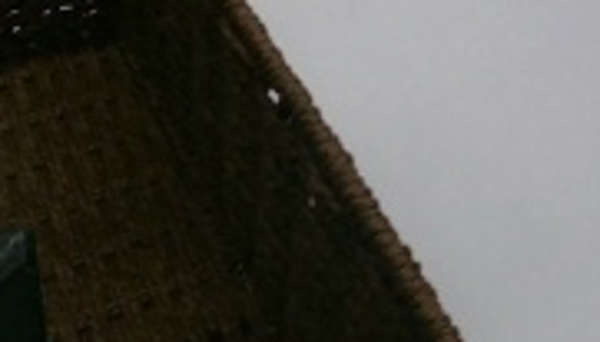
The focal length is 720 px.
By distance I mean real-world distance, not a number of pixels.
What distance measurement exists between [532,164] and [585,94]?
2.54 inches

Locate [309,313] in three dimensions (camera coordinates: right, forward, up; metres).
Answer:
(0.003, 0.214, -0.043)

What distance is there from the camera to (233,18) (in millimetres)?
195

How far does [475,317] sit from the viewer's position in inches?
11.25

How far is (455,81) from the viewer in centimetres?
37.2

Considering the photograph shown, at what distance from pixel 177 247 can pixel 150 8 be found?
0.093 meters

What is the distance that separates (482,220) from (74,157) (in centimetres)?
17.8

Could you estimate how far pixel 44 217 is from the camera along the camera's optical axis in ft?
0.937

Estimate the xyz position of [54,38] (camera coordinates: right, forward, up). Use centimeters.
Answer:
(-11.7, 34.9, 6.3)

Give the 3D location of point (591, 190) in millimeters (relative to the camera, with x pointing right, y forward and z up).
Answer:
(137, 335, -10)

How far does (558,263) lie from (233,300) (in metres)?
0.141

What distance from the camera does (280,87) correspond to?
180 mm

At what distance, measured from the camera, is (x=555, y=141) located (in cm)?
35.2

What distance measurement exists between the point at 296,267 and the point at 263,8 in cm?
21.6

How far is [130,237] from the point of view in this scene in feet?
0.928

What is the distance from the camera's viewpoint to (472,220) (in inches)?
12.44

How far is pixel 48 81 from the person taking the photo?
332 mm

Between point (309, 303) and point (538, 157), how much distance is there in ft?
0.591
